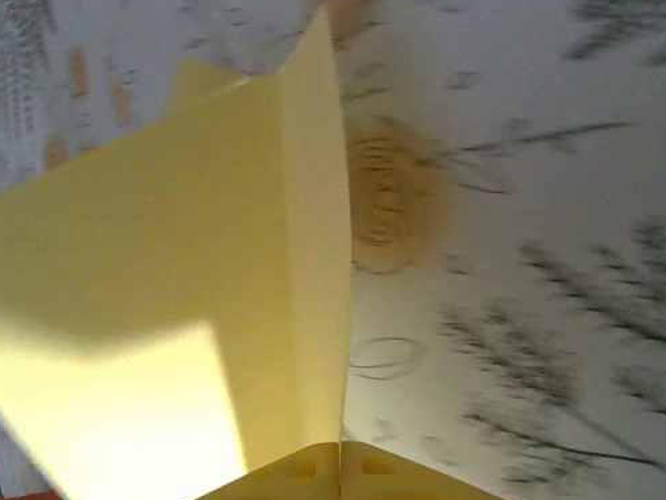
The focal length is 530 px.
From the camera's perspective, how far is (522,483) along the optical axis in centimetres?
8.8

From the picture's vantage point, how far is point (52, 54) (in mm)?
215

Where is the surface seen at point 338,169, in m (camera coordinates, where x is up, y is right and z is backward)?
(0.016, 0.001, -0.107)

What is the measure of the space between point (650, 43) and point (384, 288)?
0.192ft

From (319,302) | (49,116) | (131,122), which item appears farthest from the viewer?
(49,116)

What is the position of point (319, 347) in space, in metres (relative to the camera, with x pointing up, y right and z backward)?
(-0.022, -0.003, -0.119)

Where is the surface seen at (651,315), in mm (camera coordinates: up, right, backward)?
(-9, 42, -69)

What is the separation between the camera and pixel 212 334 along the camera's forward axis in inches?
5.04

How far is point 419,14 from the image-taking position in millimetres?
88

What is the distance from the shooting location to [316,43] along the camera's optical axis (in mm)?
106

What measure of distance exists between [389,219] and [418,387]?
33 millimetres

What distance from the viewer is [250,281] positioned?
0.409 feet

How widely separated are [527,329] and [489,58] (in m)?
0.042

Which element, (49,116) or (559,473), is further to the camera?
(49,116)

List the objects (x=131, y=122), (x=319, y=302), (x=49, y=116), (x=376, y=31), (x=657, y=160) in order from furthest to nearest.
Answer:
(x=49, y=116), (x=131, y=122), (x=319, y=302), (x=376, y=31), (x=657, y=160)

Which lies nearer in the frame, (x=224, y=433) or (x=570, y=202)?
(x=570, y=202)

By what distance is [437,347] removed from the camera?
0.096 meters

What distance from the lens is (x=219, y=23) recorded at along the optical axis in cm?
12.9

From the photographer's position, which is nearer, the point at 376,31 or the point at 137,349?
the point at 376,31

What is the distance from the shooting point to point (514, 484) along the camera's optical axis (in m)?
0.089

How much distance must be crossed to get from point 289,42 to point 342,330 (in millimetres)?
62

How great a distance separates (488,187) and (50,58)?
0.674ft

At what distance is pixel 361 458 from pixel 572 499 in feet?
0.112
